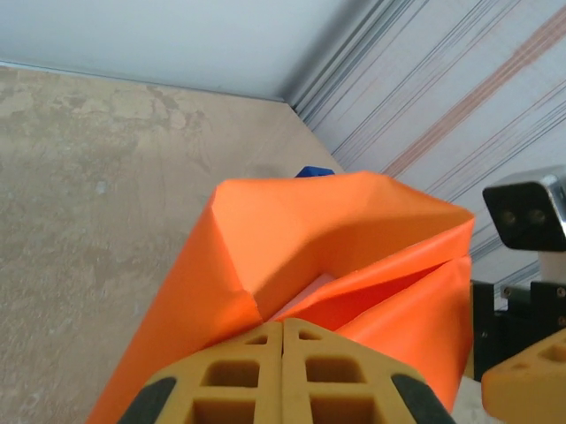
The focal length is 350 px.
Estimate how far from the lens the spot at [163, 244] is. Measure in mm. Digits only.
308
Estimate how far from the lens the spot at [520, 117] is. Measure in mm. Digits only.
580
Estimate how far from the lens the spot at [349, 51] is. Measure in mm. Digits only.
716
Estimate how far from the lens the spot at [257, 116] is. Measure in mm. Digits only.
602
